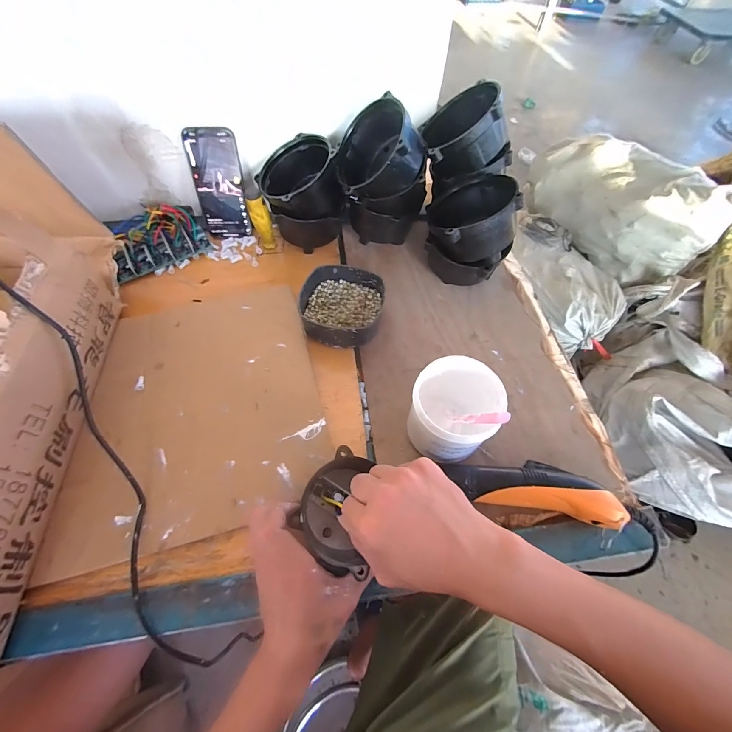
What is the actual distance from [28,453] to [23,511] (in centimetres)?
5.4

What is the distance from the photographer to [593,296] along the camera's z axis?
1.162m

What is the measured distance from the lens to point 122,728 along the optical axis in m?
0.623

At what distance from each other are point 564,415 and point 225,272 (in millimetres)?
568

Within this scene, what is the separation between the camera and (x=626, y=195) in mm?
1238

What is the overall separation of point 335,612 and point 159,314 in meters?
0.469

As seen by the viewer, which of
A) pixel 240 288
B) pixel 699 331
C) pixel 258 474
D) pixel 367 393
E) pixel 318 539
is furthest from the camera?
pixel 699 331

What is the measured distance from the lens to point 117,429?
1.376ft

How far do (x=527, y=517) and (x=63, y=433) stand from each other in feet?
1.761

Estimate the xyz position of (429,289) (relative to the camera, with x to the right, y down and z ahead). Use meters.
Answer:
(0.107, -0.129, 0.572)

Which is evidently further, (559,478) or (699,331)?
(699,331)

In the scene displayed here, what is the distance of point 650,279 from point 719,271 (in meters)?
0.197

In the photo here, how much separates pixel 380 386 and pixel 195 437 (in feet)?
0.812

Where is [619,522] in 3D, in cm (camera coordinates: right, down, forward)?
(26.4, 16.2, 35.2)

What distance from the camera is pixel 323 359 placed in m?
0.487

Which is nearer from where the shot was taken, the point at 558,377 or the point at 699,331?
the point at 558,377

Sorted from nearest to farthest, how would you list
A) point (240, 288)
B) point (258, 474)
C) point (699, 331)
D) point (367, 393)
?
point (258, 474), point (367, 393), point (240, 288), point (699, 331)

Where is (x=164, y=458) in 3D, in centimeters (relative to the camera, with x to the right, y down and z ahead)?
(-24.1, 11.1, 40.6)

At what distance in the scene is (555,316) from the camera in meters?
1.123

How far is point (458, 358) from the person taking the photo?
376mm

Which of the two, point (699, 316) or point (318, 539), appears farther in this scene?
point (699, 316)

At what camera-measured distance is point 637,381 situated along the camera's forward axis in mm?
1103

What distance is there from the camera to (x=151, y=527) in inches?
14.48
